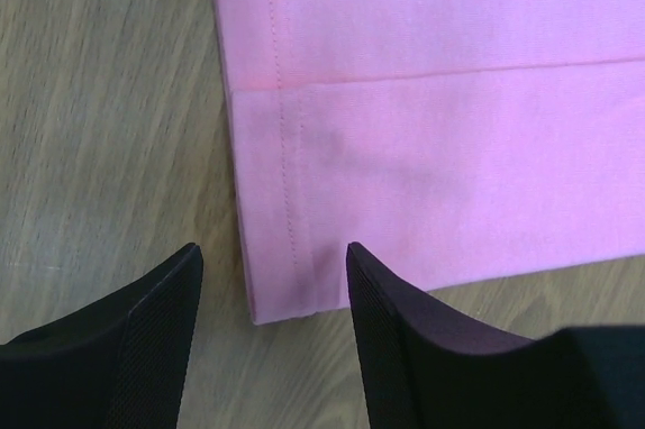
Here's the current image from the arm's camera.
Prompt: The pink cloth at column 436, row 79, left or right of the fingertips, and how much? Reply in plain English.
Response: About 6.0 cm to the right, I think.

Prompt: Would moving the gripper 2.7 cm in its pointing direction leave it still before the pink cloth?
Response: yes

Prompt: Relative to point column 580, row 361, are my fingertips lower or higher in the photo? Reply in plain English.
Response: The fingertips are higher in the photo.

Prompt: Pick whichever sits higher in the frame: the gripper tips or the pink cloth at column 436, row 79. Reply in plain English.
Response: The pink cloth at column 436, row 79 is higher in the frame.

